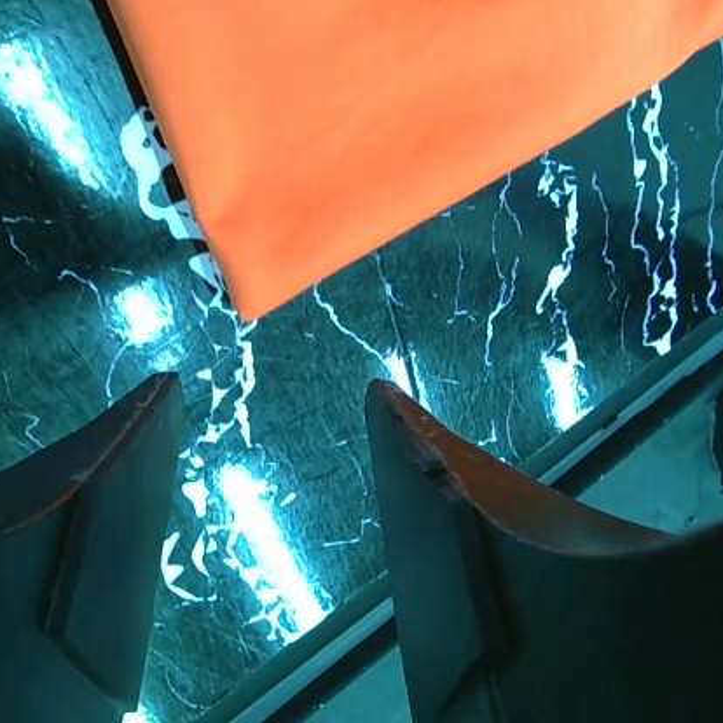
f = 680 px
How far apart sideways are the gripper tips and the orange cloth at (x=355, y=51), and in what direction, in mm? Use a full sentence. To be in line with the orange cloth at (x=355, y=51), the fingertips should slide 21 millimeters right.
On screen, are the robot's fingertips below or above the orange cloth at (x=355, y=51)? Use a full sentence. In the picture, the robot's fingertips are below the orange cloth at (x=355, y=51).
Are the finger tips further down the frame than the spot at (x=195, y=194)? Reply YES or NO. YES.
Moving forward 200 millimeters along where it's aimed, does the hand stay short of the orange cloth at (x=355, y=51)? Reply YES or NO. NO
